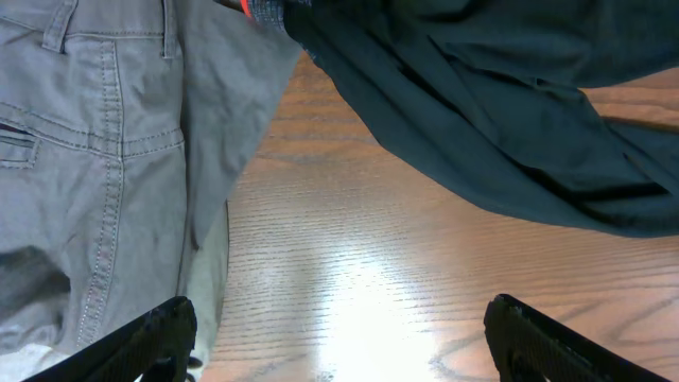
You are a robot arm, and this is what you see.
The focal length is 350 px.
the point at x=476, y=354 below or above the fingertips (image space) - Below
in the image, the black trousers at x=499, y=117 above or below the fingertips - Above
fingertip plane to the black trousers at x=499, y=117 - 221 mm
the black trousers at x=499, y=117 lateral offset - Right 134 mm
